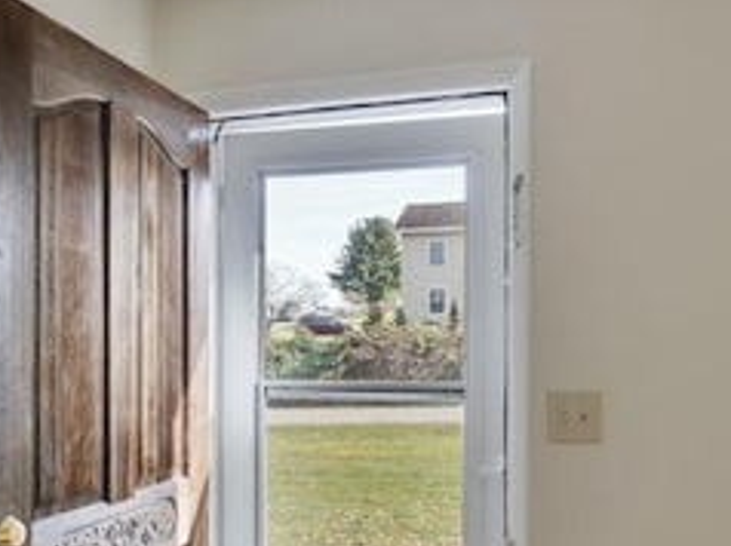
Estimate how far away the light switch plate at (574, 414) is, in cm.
211.5
